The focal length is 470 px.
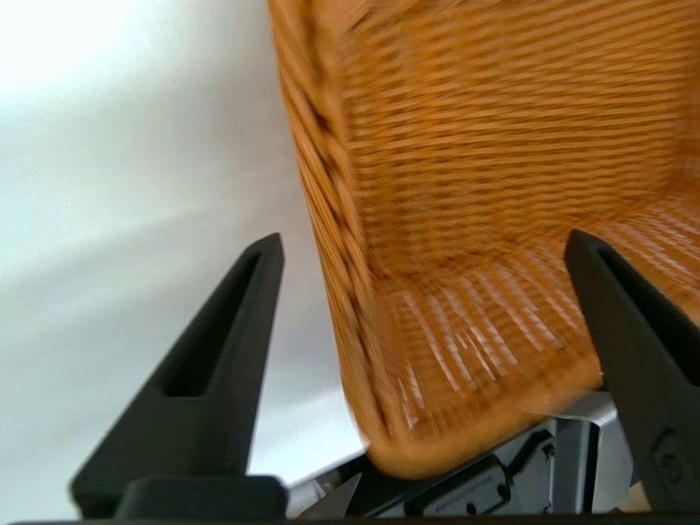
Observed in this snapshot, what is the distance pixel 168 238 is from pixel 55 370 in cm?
6.4

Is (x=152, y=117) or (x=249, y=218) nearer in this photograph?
(x=152, y=117)

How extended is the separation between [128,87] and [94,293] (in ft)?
0.243

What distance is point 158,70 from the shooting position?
0.164 metres

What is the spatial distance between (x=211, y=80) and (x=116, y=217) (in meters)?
0.059

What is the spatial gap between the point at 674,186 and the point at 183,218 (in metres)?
0.297

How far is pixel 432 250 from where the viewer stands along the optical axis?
244mm

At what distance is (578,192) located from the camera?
0.870 feet

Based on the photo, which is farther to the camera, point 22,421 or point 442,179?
point 442,179

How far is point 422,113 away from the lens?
0.216 metres

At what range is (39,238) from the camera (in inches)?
6.58

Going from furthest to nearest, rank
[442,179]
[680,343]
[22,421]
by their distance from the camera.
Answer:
[442,179] → [22,421] → [680,343]

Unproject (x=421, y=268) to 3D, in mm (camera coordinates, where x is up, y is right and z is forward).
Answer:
(-3, 38, 245)

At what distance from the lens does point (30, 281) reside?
0.559 ft

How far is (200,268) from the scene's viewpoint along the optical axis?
0.630ft

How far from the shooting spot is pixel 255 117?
181 mm

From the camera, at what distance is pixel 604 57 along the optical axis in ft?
0.786

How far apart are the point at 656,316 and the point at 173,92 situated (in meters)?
0.161

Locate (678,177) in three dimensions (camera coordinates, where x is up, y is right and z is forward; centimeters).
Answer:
(5.6, 21.6, 28.8)

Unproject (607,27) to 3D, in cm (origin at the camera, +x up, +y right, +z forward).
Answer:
(12.3, 13.4, 23.3)

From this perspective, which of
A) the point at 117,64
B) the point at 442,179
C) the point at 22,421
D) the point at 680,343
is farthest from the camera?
the point at 442,179

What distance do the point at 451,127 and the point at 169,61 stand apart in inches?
4.87

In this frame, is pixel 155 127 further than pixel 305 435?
No
